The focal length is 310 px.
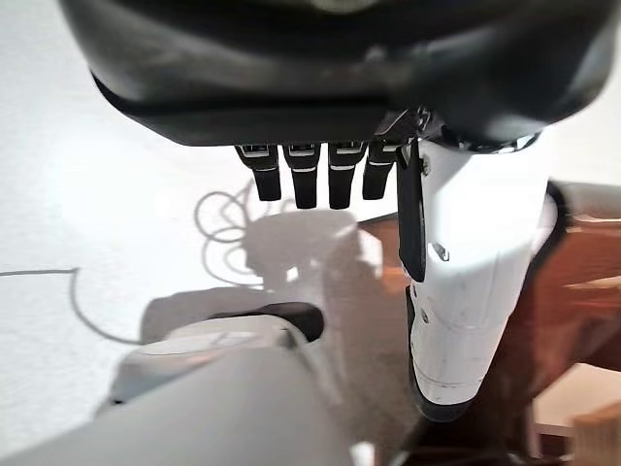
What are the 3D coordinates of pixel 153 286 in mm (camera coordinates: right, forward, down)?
(-236, 447, 85)

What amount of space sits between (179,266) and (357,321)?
0.28 m

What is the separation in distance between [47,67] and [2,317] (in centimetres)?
37.7

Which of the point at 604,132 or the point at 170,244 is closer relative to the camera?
the point at 170,244

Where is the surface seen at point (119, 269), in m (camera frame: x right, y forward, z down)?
(-0.282, 0.444, 0.059)

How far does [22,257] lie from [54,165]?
0.449 ft

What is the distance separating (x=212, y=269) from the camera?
1.532 feet

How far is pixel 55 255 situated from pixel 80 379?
0.555 feet

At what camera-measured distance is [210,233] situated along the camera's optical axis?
0.48 meters

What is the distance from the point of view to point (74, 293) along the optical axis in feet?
1.41

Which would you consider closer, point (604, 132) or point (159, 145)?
point (159, 145)

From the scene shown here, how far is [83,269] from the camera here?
43.6 centimetres

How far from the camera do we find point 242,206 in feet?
1.63

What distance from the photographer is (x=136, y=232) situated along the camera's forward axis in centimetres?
45.8

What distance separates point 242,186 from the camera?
505 millimetres

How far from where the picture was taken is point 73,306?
42.5 cm

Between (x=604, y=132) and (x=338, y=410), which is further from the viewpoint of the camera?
(x=604, y=132)

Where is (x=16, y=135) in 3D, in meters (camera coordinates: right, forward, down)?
(-0.445, 0.458, -0.134)

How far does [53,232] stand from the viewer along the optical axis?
43.9 centimetres

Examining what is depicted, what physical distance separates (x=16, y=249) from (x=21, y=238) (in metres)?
0.02

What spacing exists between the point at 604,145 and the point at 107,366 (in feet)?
3.41
